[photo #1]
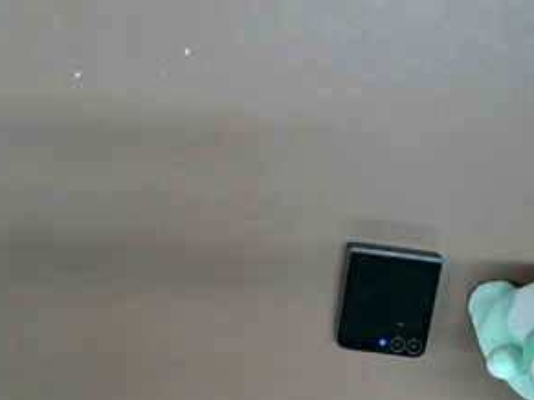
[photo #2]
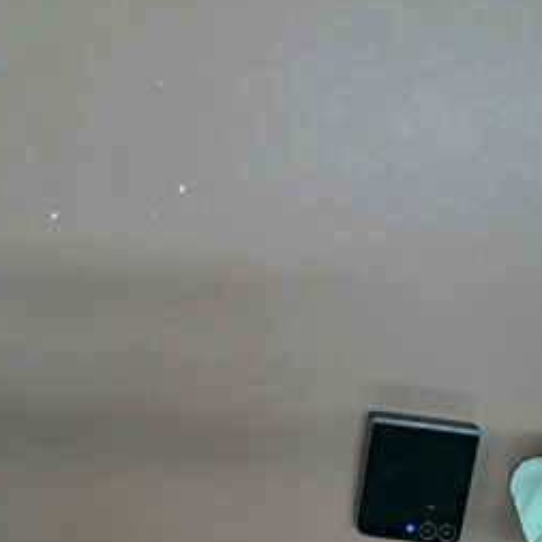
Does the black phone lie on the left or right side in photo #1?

right

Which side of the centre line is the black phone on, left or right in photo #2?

right

